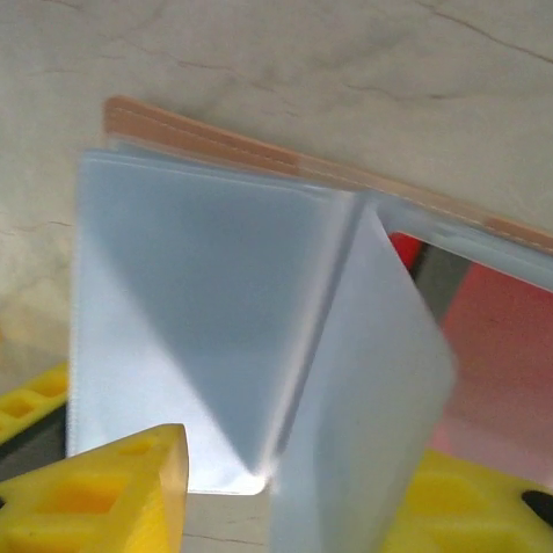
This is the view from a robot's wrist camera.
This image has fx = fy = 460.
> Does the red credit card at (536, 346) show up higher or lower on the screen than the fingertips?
higher
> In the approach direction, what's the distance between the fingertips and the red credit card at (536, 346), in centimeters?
1.1cm
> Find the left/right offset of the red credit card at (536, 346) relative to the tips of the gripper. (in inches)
right: 2.3in
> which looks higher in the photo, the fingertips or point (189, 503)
the fingertips
